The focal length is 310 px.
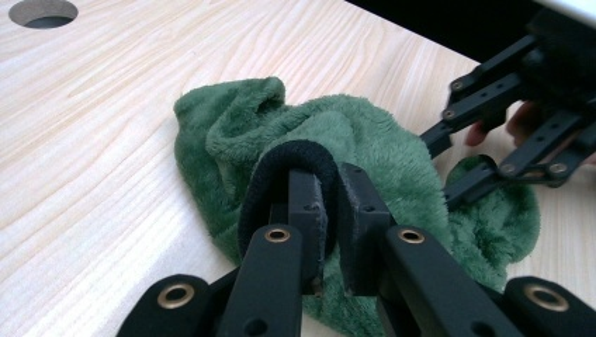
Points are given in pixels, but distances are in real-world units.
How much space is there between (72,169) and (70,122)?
0.04 metres

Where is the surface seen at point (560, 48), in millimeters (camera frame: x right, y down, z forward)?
(150, -69, 174)

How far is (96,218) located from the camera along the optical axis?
177 mm

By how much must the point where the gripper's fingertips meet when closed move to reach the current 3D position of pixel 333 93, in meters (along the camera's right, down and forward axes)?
(0.023, -0.077, 0.169)

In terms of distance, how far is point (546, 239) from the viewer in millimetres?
235

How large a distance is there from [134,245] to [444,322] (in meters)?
0.17

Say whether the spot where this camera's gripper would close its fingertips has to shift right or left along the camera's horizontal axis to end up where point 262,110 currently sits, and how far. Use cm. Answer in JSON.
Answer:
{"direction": "left", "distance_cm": 3.3}

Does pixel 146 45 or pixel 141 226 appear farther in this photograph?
pixel 146 45

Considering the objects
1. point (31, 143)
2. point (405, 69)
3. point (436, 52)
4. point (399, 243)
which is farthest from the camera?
point (436, 52)

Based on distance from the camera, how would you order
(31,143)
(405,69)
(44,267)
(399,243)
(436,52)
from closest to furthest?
1. (399,243)
2. (44,267)
3. (31,143)
4. (405,69)
5. (436,52)

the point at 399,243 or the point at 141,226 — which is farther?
the point at 141,226

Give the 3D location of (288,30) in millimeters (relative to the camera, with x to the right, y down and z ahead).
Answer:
(-10, -149, 327)

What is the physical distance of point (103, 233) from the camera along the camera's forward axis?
0.567ft

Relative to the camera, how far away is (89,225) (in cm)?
17.4

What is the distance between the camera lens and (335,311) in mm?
145

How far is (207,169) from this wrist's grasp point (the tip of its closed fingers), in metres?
0.10

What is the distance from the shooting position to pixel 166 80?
0.820 ft

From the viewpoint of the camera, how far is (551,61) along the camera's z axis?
181 mm

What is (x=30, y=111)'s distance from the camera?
0.21 m

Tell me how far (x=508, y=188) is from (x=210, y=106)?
0.22 m

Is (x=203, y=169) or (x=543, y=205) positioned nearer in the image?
(x=203, y=169)

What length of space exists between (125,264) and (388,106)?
244 mm

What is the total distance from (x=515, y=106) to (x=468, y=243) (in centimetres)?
20.7

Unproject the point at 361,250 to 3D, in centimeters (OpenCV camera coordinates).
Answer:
(1.6, 2.0, 7.5)

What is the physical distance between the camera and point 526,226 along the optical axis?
20.6cm

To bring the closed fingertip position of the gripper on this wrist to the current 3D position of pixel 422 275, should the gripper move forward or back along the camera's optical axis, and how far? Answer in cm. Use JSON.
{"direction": "back", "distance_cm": 5.7}

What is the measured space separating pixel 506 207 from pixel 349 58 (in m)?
0.20
